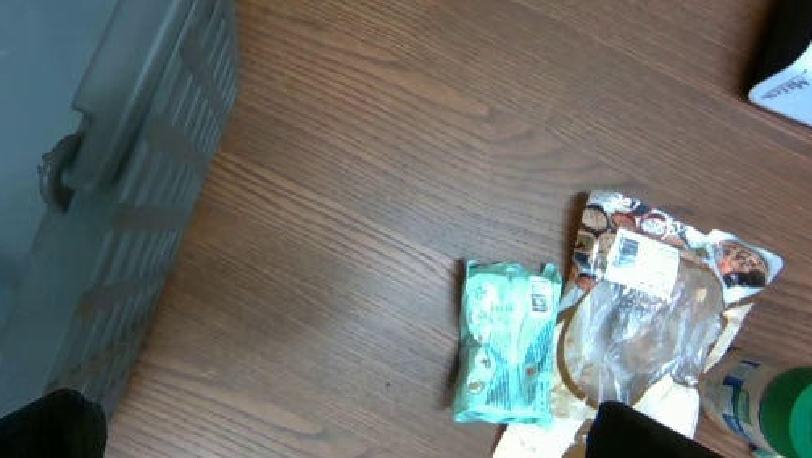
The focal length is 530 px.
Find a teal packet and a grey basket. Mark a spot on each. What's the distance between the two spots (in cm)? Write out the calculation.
Teal packet: at (508, 305), depth ~ 38.9 cm
Grey basket: at (7, 47), depth ~ 38.1 cm
Difference across the image ~ 41.5 cm
Depth difference = 38.9 - 38.1 = 0.8 cm
Total distance = sqrt(difference across the image**2 + depth difference**2) = sqrt(41.5**2 + 0.8**2) = 41.5 cm
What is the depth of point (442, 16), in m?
0.415
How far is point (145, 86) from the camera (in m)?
0.164
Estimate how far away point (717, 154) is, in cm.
42.2
